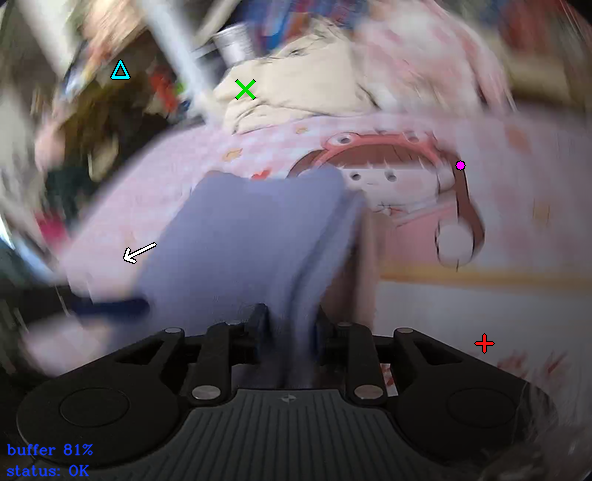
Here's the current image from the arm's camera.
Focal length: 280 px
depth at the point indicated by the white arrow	32.5 cm
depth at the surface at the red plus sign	13.0 cm
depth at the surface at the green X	43.8 cm
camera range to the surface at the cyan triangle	63.3 cm
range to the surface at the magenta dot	23.0 cm
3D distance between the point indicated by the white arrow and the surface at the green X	35.0 cm
